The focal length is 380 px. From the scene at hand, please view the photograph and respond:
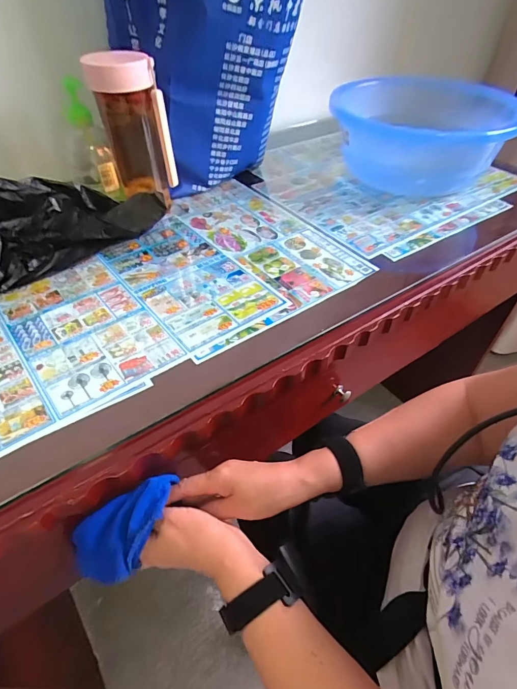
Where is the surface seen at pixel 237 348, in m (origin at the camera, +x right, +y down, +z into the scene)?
(-0.023, 0.007, 0.432)

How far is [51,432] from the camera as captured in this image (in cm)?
36.0

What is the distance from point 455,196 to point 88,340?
0.64 metres

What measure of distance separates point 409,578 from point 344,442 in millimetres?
146

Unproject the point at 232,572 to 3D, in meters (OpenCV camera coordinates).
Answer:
(-0.022, 0.191, 0.301)

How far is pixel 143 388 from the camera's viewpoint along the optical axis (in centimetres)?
39.5

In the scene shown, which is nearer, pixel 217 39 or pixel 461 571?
pixel 461 571

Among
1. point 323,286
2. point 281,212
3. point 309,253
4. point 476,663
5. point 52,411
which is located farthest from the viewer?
point 281,212

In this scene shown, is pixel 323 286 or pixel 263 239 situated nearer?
pixel 323 286

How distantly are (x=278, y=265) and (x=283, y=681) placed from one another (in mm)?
460

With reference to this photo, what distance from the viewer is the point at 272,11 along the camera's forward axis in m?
0.54

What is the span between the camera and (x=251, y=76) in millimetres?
594

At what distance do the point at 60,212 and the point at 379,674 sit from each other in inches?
26.90

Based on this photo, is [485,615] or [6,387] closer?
[485,615]

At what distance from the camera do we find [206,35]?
0.55m

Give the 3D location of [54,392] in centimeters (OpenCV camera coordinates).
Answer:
(-20.7, 5.0, 39.3)

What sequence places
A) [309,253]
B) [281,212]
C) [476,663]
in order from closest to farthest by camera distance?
[476,663] < [309,253] < [281,212]

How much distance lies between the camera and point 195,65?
56.9cm

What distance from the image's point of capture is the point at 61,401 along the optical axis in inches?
15.14

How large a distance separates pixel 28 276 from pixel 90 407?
0.24 meters

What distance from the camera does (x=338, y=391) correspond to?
1.805 ft

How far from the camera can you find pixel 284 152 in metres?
0.82

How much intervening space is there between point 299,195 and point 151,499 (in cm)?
56.2
